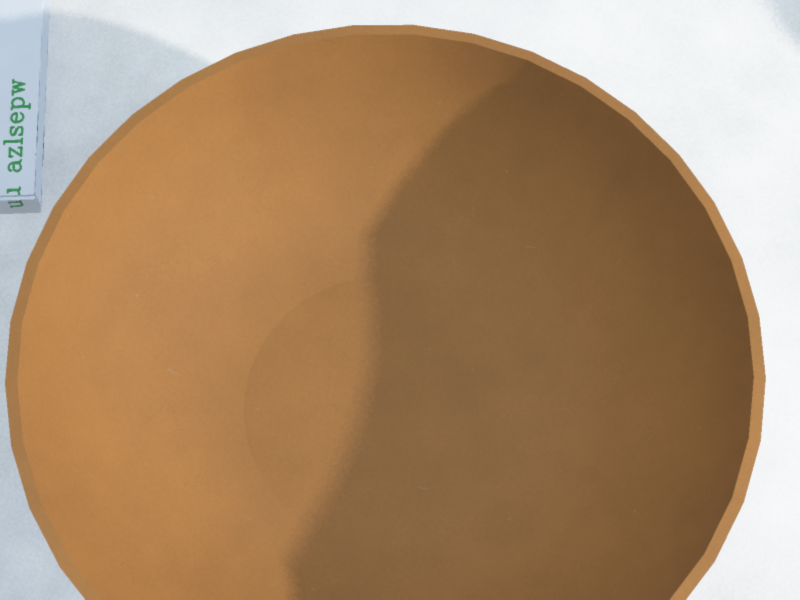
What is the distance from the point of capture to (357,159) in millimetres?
444

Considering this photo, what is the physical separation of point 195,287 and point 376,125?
6.8cm

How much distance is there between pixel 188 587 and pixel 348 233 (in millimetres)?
112

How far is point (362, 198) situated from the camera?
44.7cm

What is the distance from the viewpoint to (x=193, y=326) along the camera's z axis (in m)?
0.434

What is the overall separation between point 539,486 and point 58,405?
5.04 inches

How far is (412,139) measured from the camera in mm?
442

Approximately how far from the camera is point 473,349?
0.437 m

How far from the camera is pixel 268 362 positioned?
0.435 metres

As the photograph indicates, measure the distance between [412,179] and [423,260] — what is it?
0.91 inches

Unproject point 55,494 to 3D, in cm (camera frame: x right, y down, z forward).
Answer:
(-8.4, 4.7, 38.2)

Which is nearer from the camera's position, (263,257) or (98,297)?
(98,297)

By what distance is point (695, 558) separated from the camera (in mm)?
373

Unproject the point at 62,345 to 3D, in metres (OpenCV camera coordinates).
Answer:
(-0.087, 0.012, 0.405)

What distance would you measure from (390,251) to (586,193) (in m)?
0.058

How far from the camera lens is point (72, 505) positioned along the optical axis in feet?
1.267

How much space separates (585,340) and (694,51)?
4.15 inches

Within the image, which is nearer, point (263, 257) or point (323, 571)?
point (323, 571)

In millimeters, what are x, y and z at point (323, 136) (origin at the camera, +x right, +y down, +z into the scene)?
(-21, -46, 440)

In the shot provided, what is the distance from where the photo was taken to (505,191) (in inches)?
17.39
